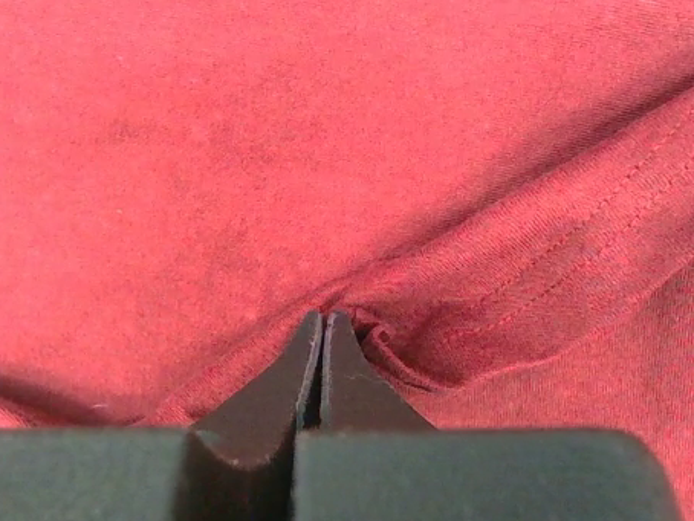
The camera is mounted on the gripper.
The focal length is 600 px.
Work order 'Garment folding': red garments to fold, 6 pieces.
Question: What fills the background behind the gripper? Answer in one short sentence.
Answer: Red fabric fills the background.

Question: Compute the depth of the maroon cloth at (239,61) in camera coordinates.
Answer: The camera is 15.0 centimeters from the maroon cloth at (239,61).

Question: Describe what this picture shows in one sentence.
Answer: The dark tips of a gripper are closed on or against a fold of red fabric, near a hem with two rows of stitching.

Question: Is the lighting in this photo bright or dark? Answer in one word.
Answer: Bright

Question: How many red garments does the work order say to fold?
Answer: 6 pieces

